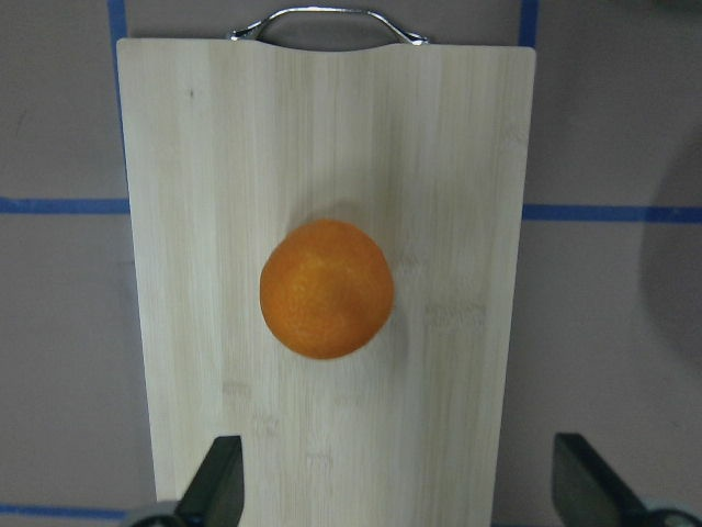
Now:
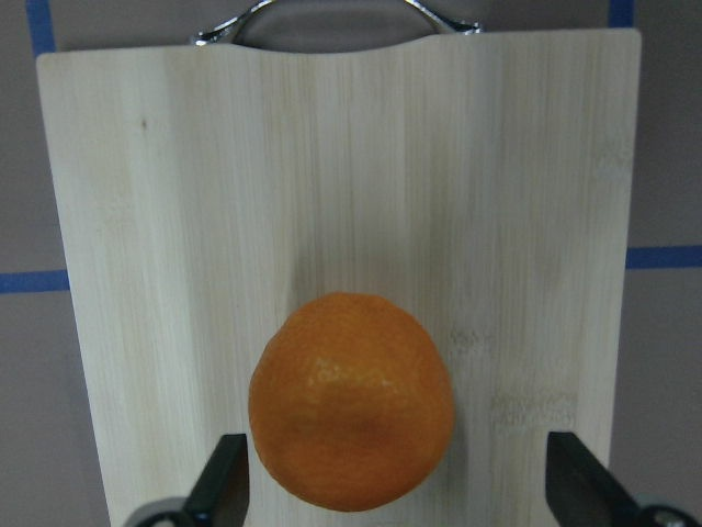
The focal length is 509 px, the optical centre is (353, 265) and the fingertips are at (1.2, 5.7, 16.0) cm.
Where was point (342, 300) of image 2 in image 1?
[324, 222]
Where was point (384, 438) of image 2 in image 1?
[345, 305]
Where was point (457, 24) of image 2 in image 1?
[413, 37]
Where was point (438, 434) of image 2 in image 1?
[380, 306]
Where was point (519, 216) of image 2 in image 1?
[449, 175]
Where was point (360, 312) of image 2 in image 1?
[335, 229]
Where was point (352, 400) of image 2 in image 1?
[327, 279]
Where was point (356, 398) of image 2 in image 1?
[330, 278]
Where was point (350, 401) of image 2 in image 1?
[325, 280]
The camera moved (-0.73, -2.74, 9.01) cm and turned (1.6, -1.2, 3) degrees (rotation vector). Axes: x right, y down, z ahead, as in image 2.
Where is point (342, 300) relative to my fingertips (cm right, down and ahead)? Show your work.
In image 1: (324, 222)
Lens distortion: small
Without the rotation = (324, 222) rotated by (-1.6, 1.2, -3) degrees = (333, 238)
Shift in y = 238 − 300 = -62 px
Pixels from centre = 238 − 265 = -27 px
Depth = (focal length × move down − pixels from centre × move ahead) ÷ shift = (509 × (-2.74) − (-27) × 9.01) ÷ (-62) = (-1394.66 − (-243.27)) ÷ (-62) = -1151.39 ÷ (-62) = 18.6 cm
Right of the camera = (x − centre x) × depth ÷ focal length = (342 − 353) × 18.6 ÷ 509 = -0.4 cm
Down from the camera = (y − centre y) × depth ÷ focal length = (300 − 265) × 18.6 ÷ 509 = 1.3 cm
From the fingertips = (right, down, depth) − fingertips = (-0.4, 1.3, 18.6) − (1.2, 5.7, 16.0) = (-1.6, -4.4, 2.6) cm
If I closed now, would that point be between the fingertips? no
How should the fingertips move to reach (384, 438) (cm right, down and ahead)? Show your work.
In image 1: (345, 305)
Lens distortion: small
Without the rotation = (345, 305) rotated by (-1.6, 1.2, -3) degrees = (358, 319)
Shift in y = 319 − 438 = -119 px
Pixels from centre = 319 − 265 = 54 px
Depth = (focal length × move down − pixels from centre × move ahead) ÷ shift = (509 × (-2.74) − 54 × 9.01) ÷ (-119) = (-1394.66 − 486.54) ÷ (-119) = -1881.2 ÷ (-119) = 15.8 cm
Right of the camera = (x − centre x) × depth ÷ focal length = (384 − 353) × 15.8 ÷ 509 = 1.0 cm
Down from the camera = (y − centre y) × depth ÷ focal length = (438 − 265) × 15.8 ÷ 509 = 5.4 cm
From the fingertips = (right, down, depth) − fingertips = (1.0, 5.4, 15.8) − (1.2, 5.7, 16.0) = (-0.2, -0.3, -0.2) cm
If I closed now, would that point be between the fingertips? yes
